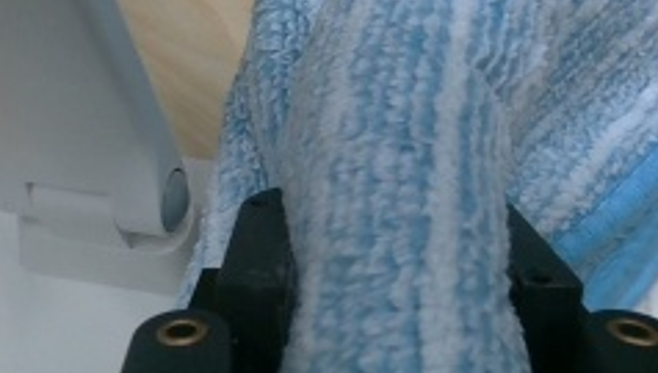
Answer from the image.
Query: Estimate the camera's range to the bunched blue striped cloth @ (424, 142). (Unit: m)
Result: Roughly 0.075 metres from the viewpoint.
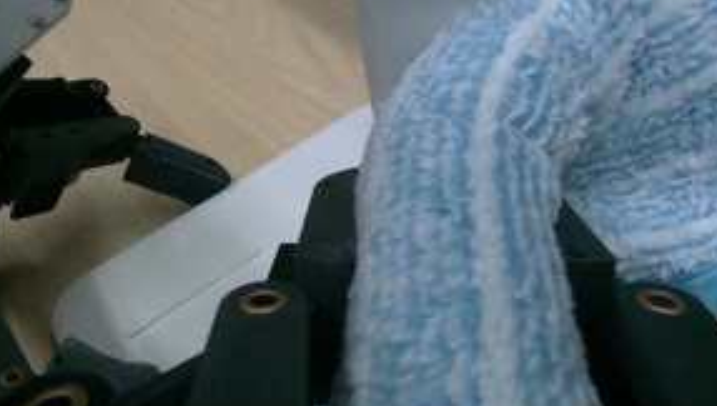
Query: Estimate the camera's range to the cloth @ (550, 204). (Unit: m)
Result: Roughly 0.081 metres from the viewpoint.
